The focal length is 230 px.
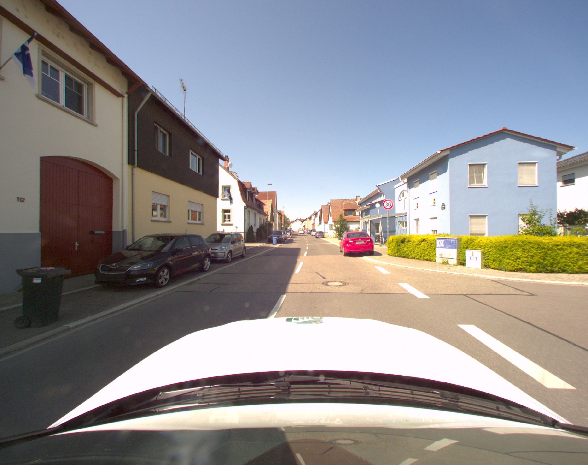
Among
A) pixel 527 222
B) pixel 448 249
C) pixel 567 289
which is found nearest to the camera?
pixel 567 289

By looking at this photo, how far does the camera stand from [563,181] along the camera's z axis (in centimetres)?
1579

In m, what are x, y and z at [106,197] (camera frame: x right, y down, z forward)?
(-6.86, -1.28, 8.78)

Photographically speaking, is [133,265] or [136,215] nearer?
[133,265]

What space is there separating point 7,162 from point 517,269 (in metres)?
14.7

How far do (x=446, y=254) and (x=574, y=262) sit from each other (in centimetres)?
347

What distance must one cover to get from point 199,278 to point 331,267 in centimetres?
506

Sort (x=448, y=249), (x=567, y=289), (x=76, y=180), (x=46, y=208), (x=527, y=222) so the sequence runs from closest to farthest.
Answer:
(x=567, y=289) → (x=46, y=208) → (x=76, y=180) → (x=448, y=249) → (x=527, y=222)

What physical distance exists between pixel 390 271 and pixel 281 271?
410 centimetres

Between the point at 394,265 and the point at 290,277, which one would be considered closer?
the point at 290,277

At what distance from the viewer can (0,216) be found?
566cm

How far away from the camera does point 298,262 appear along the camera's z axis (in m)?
11.7

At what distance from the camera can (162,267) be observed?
670 centimetres

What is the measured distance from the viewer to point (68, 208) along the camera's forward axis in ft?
24.4

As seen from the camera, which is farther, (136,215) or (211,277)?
(136,215)

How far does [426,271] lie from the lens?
829 cm

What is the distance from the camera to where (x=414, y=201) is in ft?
56.0

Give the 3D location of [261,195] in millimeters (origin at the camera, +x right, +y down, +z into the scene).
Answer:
(-8754, -10083, 64543)

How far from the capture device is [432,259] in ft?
33.5

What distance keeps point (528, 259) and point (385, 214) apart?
15693 mm

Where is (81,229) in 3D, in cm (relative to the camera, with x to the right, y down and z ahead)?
(-695, -9, 788)

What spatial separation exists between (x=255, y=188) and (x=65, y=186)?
27.9 metres

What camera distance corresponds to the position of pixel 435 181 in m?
14.1
